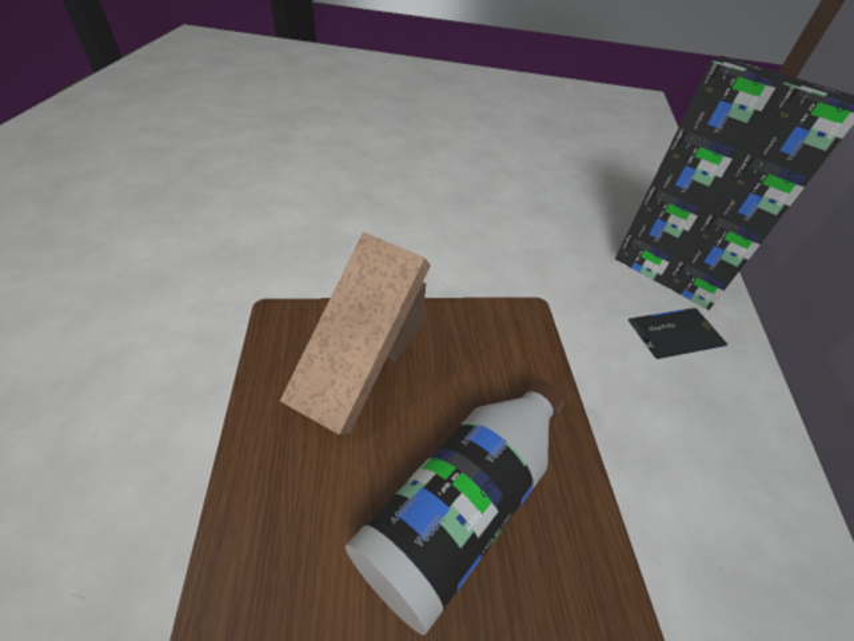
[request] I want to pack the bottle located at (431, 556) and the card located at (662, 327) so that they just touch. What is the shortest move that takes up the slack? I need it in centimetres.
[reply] 14 cm
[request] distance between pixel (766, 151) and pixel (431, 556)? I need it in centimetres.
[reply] 42 cm
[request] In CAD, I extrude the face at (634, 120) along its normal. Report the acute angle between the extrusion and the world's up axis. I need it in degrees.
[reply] 0°
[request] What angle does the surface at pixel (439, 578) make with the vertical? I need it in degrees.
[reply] 45°
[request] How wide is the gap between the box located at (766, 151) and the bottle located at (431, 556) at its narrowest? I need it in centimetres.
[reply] 24 cm
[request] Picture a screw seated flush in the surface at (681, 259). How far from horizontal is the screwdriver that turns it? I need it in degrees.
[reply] 0°
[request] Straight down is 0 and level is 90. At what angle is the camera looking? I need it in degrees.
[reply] 42°
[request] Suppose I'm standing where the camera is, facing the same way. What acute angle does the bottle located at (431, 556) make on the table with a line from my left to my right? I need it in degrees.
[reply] 49°
